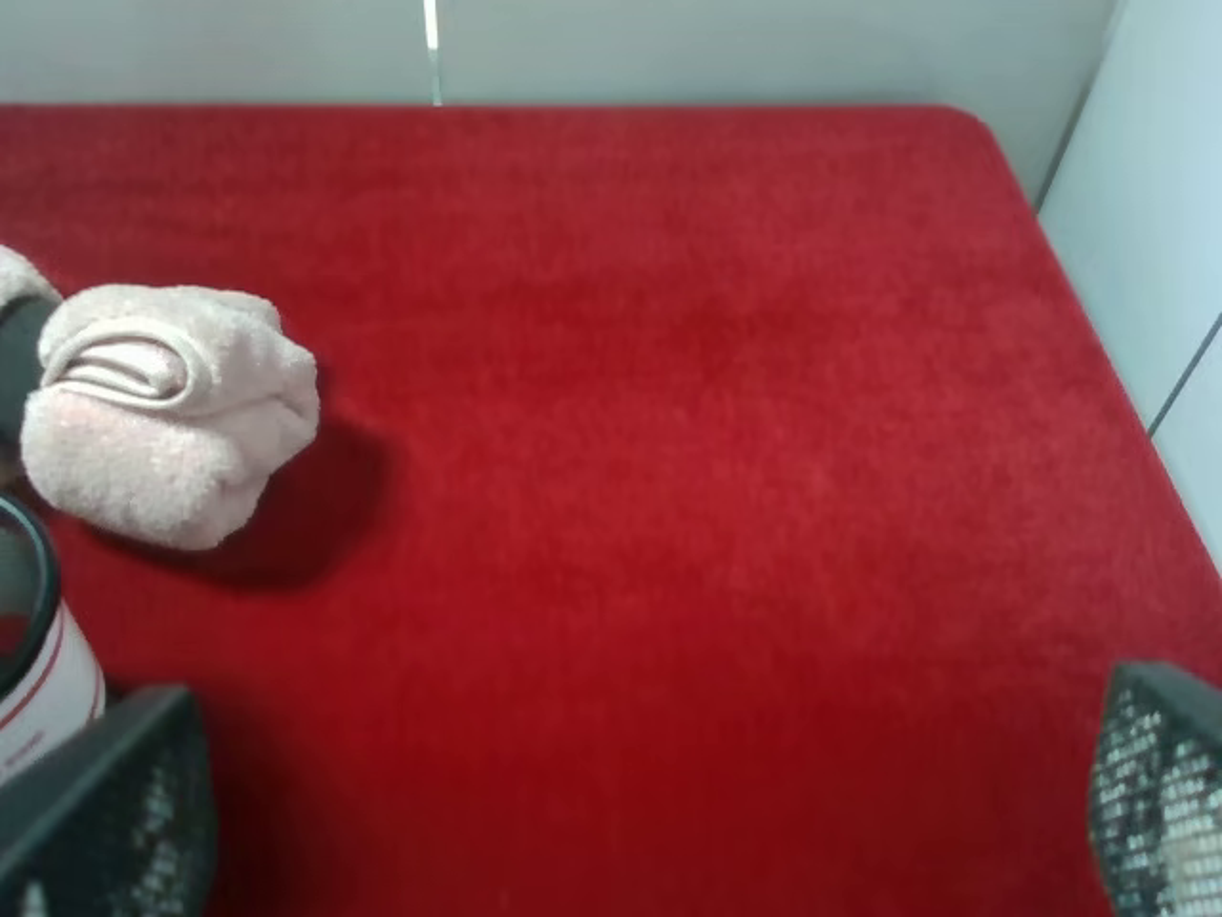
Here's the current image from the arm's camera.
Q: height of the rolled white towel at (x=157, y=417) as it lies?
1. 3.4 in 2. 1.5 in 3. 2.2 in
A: 1.
